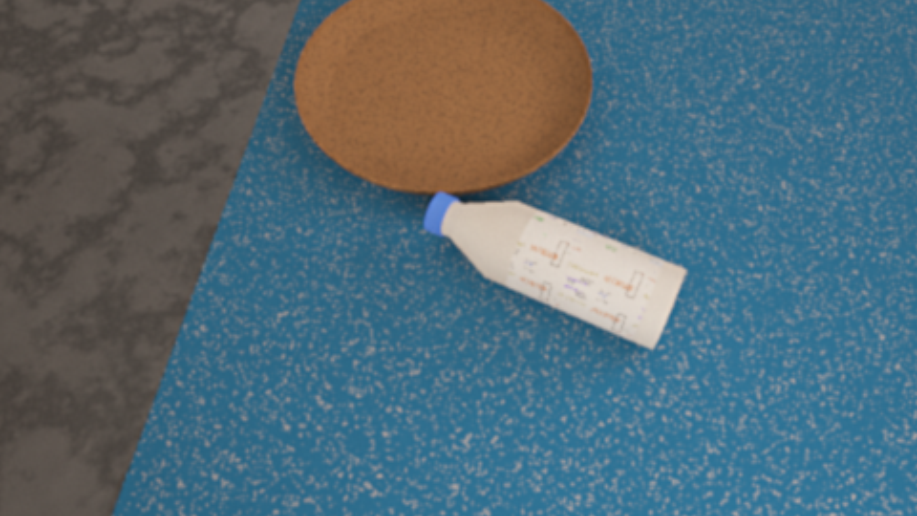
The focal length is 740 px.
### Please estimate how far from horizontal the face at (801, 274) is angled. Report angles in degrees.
0

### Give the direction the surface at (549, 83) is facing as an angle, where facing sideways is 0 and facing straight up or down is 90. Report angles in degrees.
90

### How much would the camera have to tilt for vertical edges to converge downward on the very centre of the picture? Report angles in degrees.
30

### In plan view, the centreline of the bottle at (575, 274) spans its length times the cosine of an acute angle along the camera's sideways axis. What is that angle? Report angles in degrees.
27

